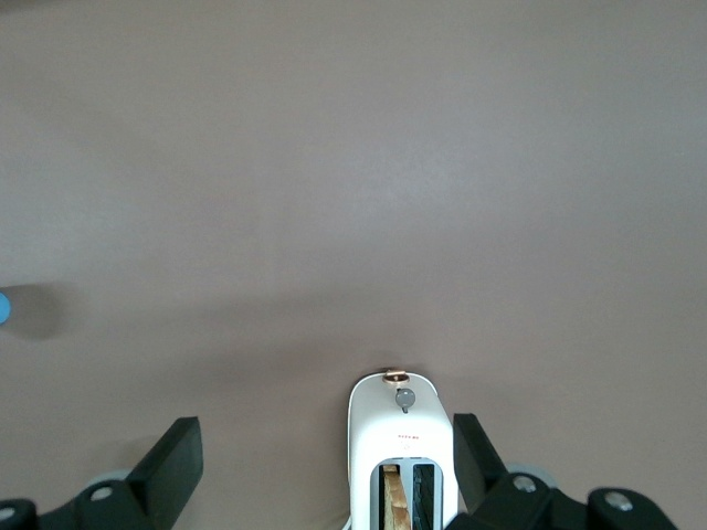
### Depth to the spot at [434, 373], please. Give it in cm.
67.1 centimetres, roughly.

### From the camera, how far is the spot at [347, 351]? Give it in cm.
About 66.8 centimetres.

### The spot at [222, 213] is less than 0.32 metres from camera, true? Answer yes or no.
no

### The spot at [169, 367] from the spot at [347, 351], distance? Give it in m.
~0.281 metres

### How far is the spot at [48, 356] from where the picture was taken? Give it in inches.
Close to 26.3 inches.

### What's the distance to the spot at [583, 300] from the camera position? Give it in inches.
About 26.0 inches from the camera.

